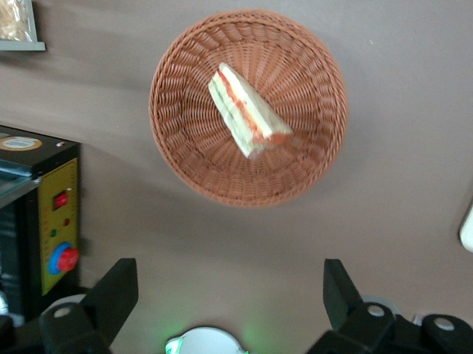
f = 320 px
<question>if the gripper stays where it is, does the round reddish-brown wicker basket at pixel (304, 150) have to go left to line up with it? Reply YES or NO.</question>
<answer>YES.</answer>
<question>As seen in this image, should the gripper go up or down to move toward the sandwich?</question>
<answer>up</answer>
